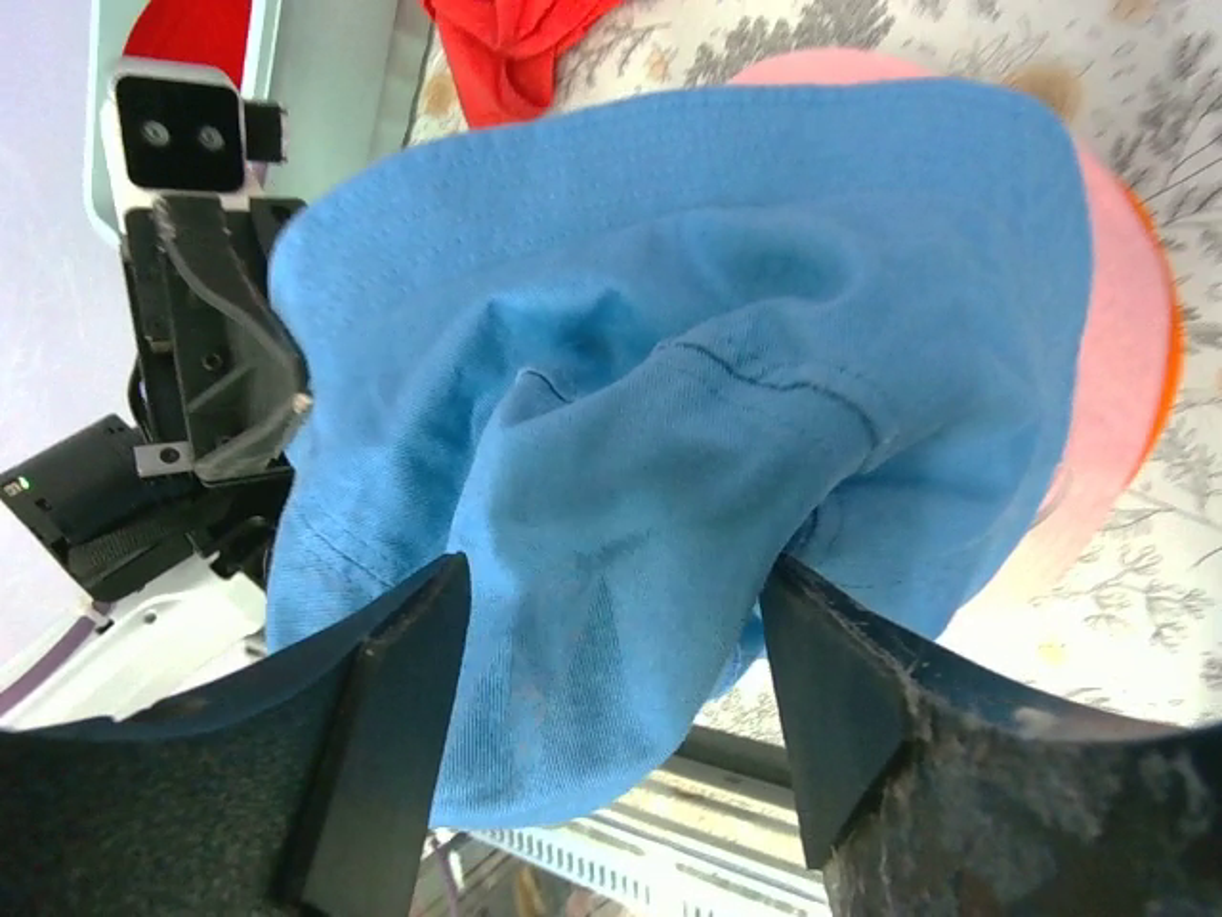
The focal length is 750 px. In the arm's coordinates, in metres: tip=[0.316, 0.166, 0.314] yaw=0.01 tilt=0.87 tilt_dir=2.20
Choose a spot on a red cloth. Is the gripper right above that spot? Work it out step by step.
Red cloth: at (503, 46)
Where the gripper would land: (614, 560)
Gap right in the picture ≈ -0.271 m
Gap up in the picture ≈ 0.214 m
Picture right, in the arm's axes = (cos(yaw), sin(yaw)) = (cos(0.01), sin(0.01)) = (1.000, 0.010)
Picture up, in the arm's axes = (-sin(yaw), cos(yaw)) = (-0.010, 1.000)
Move = gap right × picture right + gap up × picture up = -0.271 × (1.000, 0.010) + 0.214 × (-0.010, 1.000) = (-0.273, 0.211) m
Target = tip + move = (0.316, 0.166) + (-0.273, 0.211) = (0.043, 0.377) m
Distance to move = √((-0.273)² + 0.211²) = 0.345 m
Lined up (within 0.02 m)? 0.345 ≥ 0.02, so no
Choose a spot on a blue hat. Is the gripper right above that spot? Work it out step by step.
Blue hat: at (745, 392)
Where the gripper would land: (614, 560)
Gap right in the picture ≈ 0.021 m
Gap up in the picture ≈ 0.034 m
Picture right, in the arm's axes = (cos(yaw), sin(yaw)) = (cos(0.01), sin(0.01)) = (1.000, 0.010)
Picture up, in the arm's axes = (-sin(yaw), cos(yaw)) = (-0.010, 1.000)
Move = gap right × picture right + gap up × picture up = 0.021 × (1.000, 0.010) + 0.034 × (-0.010, 1.000) = (0.021, 0.034) m
Target = tip + move = (0.316, 0.166) + (0.021, 0.034) = (0.337, 0.200) m
Distance to move = √(0.021² + 0.034²) = 0.040 m
Lined up (within 0.02 m)? 0.040 ≥ 0.02, so no
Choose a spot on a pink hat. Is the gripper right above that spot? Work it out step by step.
Pink hat: at (1131, 344)
Where the gripper would land: (614, 560)
Gap right in the picture ≈ 0.079 m
Gap up in the picture ≈ 0.037 m
Picture right, in the arm's axes = (cos(yaw), sin(yaw)) = (cos(0.01), sin(0.01)) = (1.000, 0.010)
Picture up, in the arm's axes = (-sin(yaw), cos(yaw)) = (-0.010, 1.000)
Move = gap right × picture right + gap up × picture up = 0.079 × (1.000, 0.010) + 0.037 × (-0.010, 1.000) = (0.079, 0.038) m
Target = tip + move = (0.316, 0.166) + (0.079, 0.038) = (0.395, 0.204) m
Distance to move = √(0.079² + 0.038²) = 0.088 m
Lined up (within 0.02 m)? 0.088 ≥ 0.02, so no
